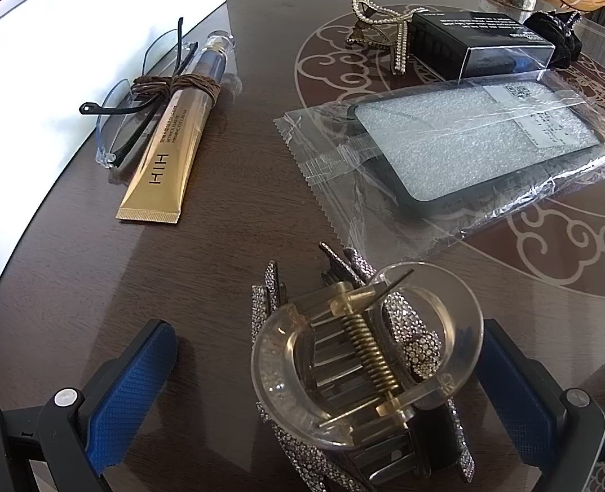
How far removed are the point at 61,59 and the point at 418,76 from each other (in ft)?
0.750

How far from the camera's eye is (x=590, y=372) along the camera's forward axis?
0.097 m

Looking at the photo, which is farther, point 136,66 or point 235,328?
point 136,66

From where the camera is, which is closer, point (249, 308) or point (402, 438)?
point (402, 438)

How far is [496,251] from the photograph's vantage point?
0.130 m

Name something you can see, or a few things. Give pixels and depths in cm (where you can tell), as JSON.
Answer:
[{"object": "black box", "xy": [481, 42], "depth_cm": 16.7}, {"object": "gold tube", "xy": [171, 154], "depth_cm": 15.5}, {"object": "pearl clip", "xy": [385, 25], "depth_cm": 19.7}, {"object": "clear bag", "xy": [464, 143]}, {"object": "dark counter", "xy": [244, 2], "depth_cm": 29.6}]

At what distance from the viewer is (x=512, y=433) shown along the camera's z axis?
0.236 feet

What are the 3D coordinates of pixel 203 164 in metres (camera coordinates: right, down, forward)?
(-0.050, -0.040, 0.164)

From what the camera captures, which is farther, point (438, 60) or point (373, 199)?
point (438, 60)

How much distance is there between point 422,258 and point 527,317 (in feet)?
0.166

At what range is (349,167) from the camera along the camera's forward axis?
0.507ft

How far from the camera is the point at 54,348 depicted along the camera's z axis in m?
0.116

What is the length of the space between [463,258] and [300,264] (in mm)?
66

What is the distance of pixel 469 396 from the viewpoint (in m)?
0.101

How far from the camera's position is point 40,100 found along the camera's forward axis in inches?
5.56

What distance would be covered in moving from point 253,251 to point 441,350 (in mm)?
81

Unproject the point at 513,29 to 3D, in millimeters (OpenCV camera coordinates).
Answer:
(156, -159, 184)

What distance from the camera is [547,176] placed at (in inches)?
5.44
